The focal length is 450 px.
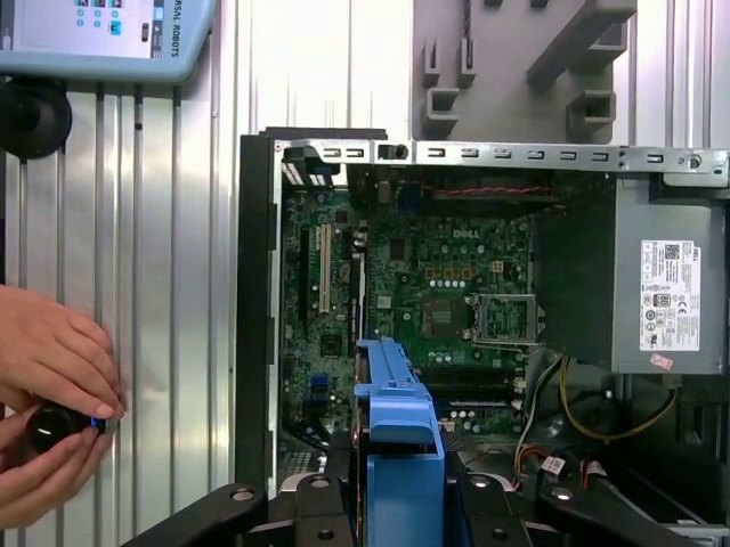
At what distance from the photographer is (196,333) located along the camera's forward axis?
0.472 m

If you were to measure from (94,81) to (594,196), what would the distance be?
498mm

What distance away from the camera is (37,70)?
439 mm

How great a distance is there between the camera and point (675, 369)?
315 millimetres

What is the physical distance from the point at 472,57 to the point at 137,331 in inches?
17.28

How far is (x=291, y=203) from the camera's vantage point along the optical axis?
45.2 cm

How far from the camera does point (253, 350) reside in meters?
0.296

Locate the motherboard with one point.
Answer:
(445, 286)

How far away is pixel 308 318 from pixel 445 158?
8.78 inches

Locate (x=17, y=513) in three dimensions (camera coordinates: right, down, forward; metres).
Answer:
(-0.311, 0.212, 0.404)

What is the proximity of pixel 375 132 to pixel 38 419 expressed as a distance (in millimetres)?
403

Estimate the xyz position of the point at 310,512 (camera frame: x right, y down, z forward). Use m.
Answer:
(-0.011, 0.050, 0.097)

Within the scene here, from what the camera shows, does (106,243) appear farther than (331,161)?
Yes

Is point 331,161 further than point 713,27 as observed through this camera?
No

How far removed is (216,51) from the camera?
0.471 m

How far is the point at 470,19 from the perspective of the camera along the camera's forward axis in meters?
0.464

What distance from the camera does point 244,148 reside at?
294mm

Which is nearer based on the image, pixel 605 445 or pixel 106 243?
pixel 605 445
